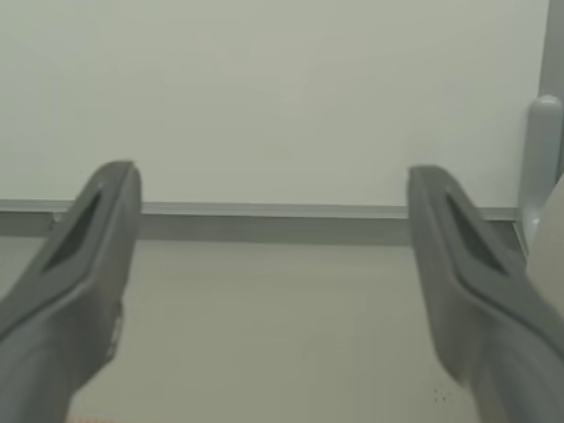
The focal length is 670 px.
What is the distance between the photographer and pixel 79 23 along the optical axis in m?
0.776

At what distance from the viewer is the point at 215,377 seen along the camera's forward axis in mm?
752

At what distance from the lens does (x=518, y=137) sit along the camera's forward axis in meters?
0.801

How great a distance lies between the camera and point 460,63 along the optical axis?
757 mm

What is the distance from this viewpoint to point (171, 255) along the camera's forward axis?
0.938m

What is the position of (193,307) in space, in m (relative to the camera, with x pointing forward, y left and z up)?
(0.849, 0.110, -0.118)

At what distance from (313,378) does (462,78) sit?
0.374 meters

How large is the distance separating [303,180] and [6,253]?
0.447 m

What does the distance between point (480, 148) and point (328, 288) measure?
0.254m

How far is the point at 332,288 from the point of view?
861mm

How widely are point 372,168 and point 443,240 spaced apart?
75.6 cm

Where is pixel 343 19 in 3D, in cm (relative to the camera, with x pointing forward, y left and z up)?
(74.3, -7.0, 21.7)

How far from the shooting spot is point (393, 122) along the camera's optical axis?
2.649 ft

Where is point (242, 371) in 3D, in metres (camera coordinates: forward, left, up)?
(0.757, 0.044, -0.173)

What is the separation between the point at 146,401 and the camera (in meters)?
0.728

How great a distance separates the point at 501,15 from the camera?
72.4cm
